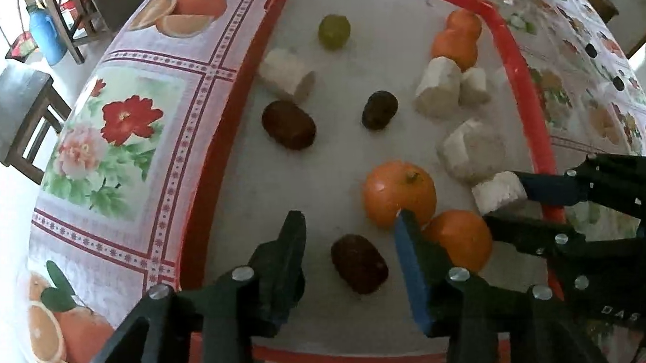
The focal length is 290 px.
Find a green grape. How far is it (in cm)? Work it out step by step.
Location: (333, 31)
Edges: (317, 33), (350, 33)
Size in pixels = 350 - 317 = 33 px
True size ≈ 2.3 cm
Distance from the camera = focal length · true size / size in pixels = 290 · 2.3 / 33 = 20.2 cm
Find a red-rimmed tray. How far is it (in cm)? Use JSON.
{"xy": [241, 103], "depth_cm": 14.7}
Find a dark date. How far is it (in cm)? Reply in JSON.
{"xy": [360, 262], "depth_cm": 11.7}
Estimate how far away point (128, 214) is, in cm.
11.2
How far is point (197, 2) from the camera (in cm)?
18.7
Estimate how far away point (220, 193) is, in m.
0.13
